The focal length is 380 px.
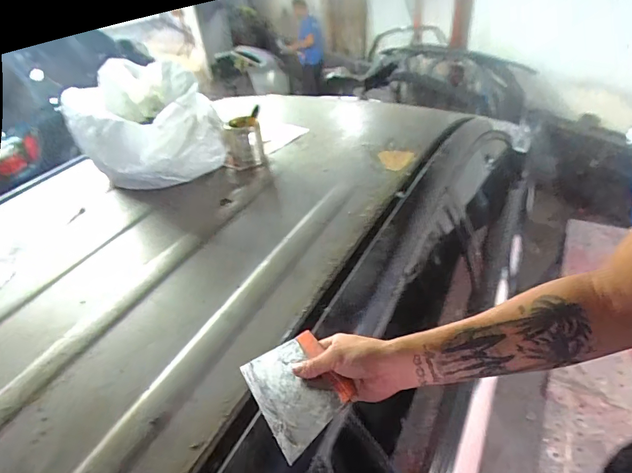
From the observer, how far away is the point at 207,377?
573 mm

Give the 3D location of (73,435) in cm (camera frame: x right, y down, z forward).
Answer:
(-32.7, 26.9, 52.1)

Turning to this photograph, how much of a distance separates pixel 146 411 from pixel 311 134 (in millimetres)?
895

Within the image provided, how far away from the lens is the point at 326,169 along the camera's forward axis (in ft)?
3.372

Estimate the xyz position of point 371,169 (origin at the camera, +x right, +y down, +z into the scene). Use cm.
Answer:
(14.5, -17.6, 100.7)

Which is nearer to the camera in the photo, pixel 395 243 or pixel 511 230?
pixel 395 243

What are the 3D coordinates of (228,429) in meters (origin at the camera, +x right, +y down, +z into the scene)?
(-0.121, 0.266, 0.531)

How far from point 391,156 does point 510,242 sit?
96.7cm

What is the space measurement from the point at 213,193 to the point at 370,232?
0.413m

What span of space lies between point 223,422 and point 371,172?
0.683 meters

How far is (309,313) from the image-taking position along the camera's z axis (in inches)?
26.78

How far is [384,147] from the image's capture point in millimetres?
1118

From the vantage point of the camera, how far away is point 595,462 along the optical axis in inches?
44.85

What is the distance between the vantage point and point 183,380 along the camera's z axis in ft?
1.858

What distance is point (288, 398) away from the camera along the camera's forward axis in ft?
1.470

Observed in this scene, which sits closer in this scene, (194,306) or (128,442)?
(128,442)

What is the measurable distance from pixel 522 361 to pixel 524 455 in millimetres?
1874

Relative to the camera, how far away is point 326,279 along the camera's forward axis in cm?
74.0

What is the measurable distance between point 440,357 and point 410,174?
0.698 metres

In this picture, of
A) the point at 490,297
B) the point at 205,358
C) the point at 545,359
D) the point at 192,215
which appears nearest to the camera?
the point at 545,359

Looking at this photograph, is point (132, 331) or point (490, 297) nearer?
point (132, 331)

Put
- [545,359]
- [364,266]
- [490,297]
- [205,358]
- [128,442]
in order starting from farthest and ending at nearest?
[490,297], [364,266], [205,358], [128,442], [545,359]

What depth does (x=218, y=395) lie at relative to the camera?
21.90 inches
